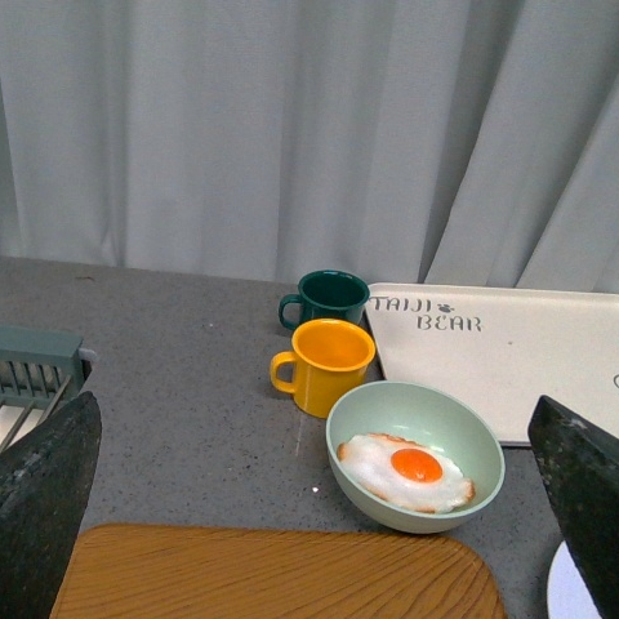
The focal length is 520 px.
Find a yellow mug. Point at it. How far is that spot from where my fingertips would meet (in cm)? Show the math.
Where the fingertips would meet: at (315, 410), depth ≈ 10.2 cm
Yellow mug: at (332, 355), depth ≈ 50.6 cm
Ahead = object depth - fingertip depth = 50.6 - 10.2 = 40.4 cm
Right of the fingertips ≈ 5.7 cm
Down from the fingertips ≈ 1.9 cm
Distance = √(ahead² + right² + down²) = √(40.4² + 5.7² + 1.9²) = 40.8 cm
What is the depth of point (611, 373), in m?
0.56
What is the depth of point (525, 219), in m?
0.64
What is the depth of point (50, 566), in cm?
8.2
